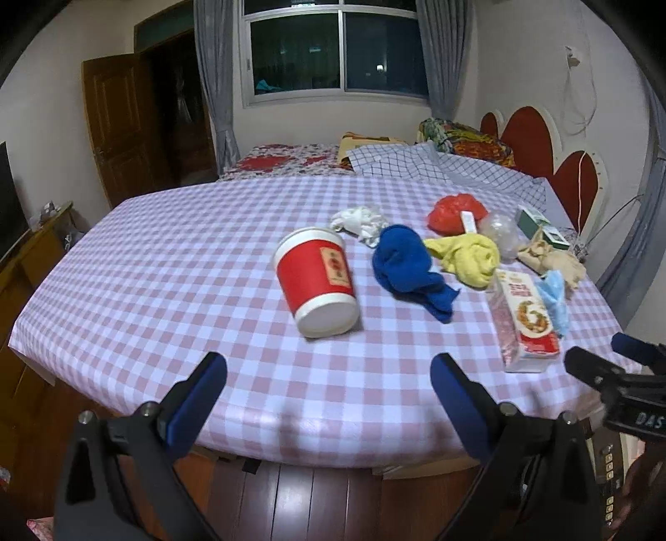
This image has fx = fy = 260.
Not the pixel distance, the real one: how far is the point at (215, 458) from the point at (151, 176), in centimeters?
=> 265.0 centimeters.
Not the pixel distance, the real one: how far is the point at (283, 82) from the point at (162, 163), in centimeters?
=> 159.6 centimeters.
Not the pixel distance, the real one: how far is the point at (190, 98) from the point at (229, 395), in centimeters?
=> 320.4 centimeters.
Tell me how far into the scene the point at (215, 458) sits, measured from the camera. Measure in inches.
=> 27.5 inches.
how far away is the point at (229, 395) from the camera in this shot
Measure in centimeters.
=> 18.1 centimeters.
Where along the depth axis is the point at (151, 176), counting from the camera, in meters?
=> 2.067 meters.
